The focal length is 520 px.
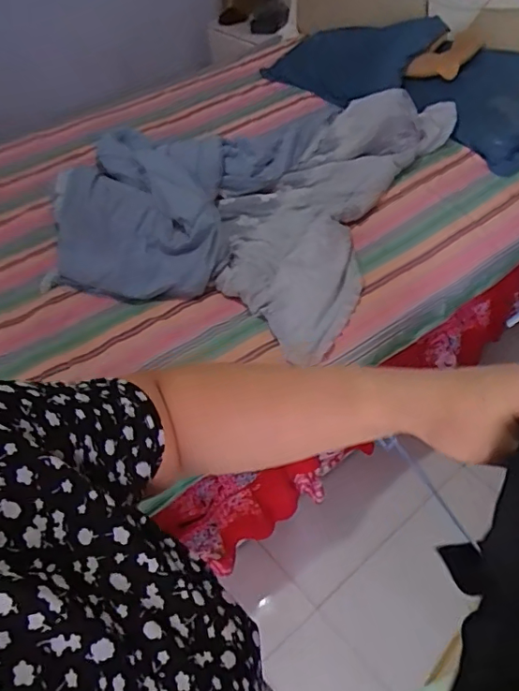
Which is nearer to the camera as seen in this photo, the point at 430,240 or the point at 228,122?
the point at 430,240

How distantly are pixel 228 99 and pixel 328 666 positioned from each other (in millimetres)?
1880

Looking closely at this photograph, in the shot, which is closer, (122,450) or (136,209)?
(122,450)

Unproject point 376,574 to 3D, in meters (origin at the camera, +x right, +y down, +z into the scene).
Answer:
(0.299, 0.587, 1.341)

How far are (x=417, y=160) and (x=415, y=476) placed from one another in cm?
96.9

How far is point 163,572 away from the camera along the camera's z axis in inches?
11.96

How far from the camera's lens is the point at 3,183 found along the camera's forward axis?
1.968m

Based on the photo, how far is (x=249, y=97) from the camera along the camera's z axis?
80.35 inches

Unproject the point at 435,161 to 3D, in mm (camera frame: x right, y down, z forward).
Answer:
(558, -584, 1662)

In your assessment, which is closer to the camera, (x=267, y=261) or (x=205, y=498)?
(x=205, y=498)

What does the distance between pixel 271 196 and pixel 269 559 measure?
1.038m

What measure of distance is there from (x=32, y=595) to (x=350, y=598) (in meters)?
1.266

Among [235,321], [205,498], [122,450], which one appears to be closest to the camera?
[122,450]

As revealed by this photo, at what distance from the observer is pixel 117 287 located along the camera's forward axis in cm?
147.7

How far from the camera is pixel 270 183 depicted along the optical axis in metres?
1.597

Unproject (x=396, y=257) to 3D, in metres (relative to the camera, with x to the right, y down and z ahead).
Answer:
(0.371, -0.239, 1.413)

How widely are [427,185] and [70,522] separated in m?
1.558

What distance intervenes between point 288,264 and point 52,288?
67.6 centimetres

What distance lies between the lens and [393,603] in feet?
4.229

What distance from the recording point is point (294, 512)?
4.667ft

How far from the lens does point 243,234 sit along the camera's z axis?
4.904 ft

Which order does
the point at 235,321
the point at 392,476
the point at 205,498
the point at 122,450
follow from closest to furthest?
the point at 122,450
the point at 205,498
the point at 235,321
the point at 392,476

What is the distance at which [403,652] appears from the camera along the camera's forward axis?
48.00 inches
